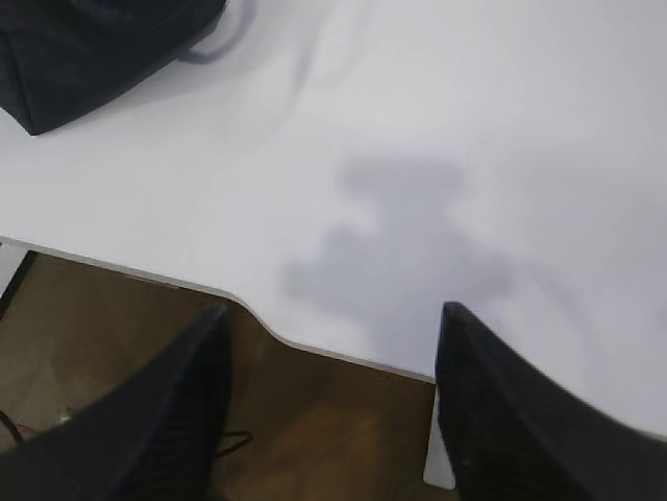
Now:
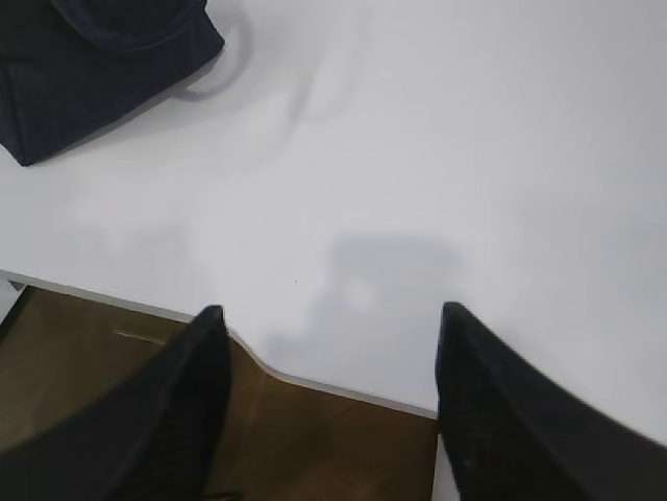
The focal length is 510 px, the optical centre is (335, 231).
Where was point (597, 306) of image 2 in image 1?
[593, 276]
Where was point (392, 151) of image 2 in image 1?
[397, 118]
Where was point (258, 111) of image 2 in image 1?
[263, 75]
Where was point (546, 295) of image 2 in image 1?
[544, 265]
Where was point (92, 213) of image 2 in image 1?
[103, 184]
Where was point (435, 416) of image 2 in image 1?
[433, 383]
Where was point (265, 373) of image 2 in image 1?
[274, 339]
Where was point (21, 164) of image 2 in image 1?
[30, 133]
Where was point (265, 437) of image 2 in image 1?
[273, 377]
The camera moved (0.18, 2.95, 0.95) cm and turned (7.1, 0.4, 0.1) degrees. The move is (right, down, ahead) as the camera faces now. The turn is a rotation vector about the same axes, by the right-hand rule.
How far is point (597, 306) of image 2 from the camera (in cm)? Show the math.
Match in image 1: (593, 276)
Lens distortion: small
Without the rotation = (593, 276) rotated by (-7.1, -0.4, -0.1) degrees = (593, 340)
Parallax in y = 340 - 306 = 34 px
Pixels from centre = 340 - 231 = 109 px
Depth = (focal length * move down - pixels from centre * move ahead) / parallax = (510 * 2.95 - 109 * 0.95) / 34 = (1504.5 - 103.55) / 34 = 1400.95 / 34 = 41.2 cm
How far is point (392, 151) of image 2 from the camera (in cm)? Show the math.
Match in image 1: (397, 118)
Lens distortion: small
Without the rotation = (397, 118) rotated by (-7.1, -0.4, -0.1) degrees = (392, 183)
Parallax in y = 183 - 151 = 32 px
Pixels from centre = 183 - 231 = -48 px
Depth = (focal length * move down - pixels from centre * move ahead) / parallax = (510 * 2.95 - (-48) * 0.95) / 32 = (1504.5 - (-45.6)) / 32 = 1550.1 / 32 = 48.4 cm
